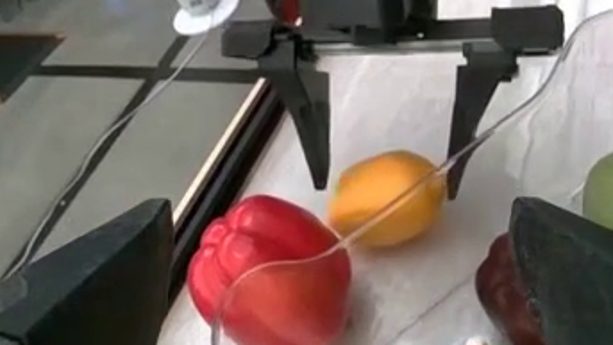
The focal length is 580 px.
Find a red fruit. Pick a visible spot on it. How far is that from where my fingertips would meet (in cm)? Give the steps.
Where the fingertips would meet: pixel (341, 228), depth: about 11.0 cm
Red fruit: pixel (285, 315), depth: about 28.3 cm
Ahead = object depth - fingertip depth = 28.3 - 11.0 = 17.3 cm
Right of the fingertips: about -1.2 cm
Down from the fingertips: about 7.3 cm
Distance = sqrt(ahead^2 + right^2 + down^2) = sqrt(17.3^2 + (-1.2)^2 + 7.3^2) = 18.8 cm
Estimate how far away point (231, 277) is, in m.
0.292
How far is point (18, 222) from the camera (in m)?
1.910
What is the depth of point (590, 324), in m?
0.082
